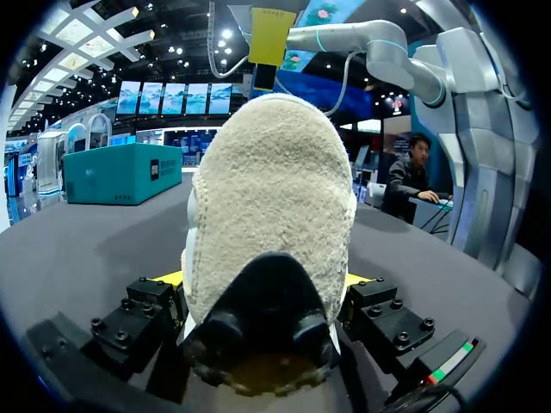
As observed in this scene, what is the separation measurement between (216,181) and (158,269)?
0.136 meters

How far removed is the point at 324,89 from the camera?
2.505m

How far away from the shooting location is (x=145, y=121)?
3.974 meters

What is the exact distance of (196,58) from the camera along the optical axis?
305.8 cm

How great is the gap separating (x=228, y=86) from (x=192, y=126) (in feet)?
4.909

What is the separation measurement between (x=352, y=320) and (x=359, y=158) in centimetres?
260.7

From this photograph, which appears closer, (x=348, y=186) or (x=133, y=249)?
(x=348, y=186)

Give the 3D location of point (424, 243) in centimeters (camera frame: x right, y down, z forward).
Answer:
(26.7, 6.4, 22.5)

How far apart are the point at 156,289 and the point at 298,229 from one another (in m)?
0.067

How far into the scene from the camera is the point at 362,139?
3313 millimetres

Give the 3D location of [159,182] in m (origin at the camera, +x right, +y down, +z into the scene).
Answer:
(-0.313, -0.066, 0.447)

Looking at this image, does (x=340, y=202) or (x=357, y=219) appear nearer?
(x=340, y=202)

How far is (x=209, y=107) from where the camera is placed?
13.862ft

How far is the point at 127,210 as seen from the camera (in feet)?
0.955

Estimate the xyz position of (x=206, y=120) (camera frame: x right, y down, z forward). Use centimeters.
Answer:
(-174.3, -232.8, 437.9)

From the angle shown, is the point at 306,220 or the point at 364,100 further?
the point at 364,100

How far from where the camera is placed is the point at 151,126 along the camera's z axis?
13.322 ft

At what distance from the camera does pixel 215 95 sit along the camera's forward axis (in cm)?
413.1

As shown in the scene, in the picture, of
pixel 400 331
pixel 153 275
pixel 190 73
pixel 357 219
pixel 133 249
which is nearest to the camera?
pixel 400 331

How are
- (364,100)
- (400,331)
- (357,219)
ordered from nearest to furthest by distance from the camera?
(400,331) < (357,219) < (364,100)

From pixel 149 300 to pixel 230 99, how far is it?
17.064ft

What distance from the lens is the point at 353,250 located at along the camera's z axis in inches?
8.30

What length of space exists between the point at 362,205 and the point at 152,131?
5605 millimetres
